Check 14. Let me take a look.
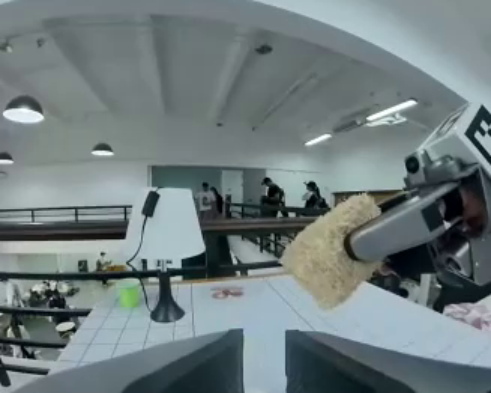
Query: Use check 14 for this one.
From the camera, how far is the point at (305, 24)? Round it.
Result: 1.19 m
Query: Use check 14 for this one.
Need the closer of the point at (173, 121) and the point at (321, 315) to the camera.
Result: the point at (321, 315)
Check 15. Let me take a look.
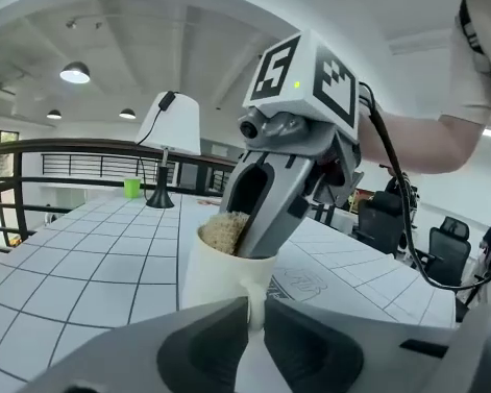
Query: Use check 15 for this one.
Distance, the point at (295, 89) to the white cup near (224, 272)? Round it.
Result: 0.13 m
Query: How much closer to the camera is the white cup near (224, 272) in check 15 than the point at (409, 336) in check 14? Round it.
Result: 0.32 m
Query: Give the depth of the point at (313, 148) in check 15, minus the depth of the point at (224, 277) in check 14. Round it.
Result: -0.84 m
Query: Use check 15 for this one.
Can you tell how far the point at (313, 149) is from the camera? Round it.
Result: 0.10 m
